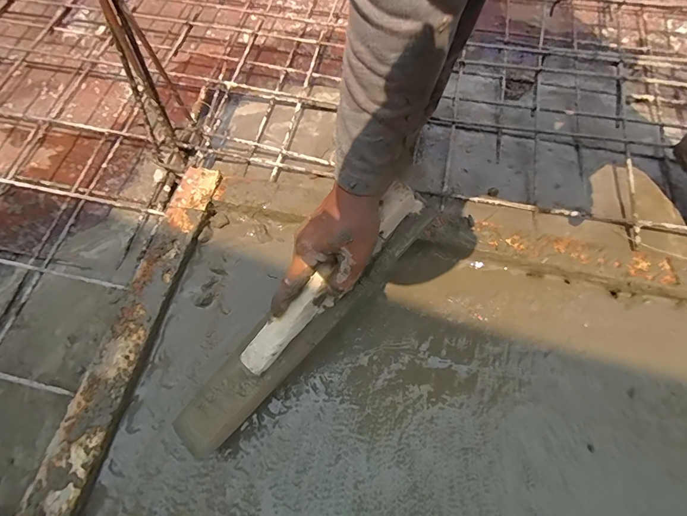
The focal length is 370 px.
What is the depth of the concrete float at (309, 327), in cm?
41.2
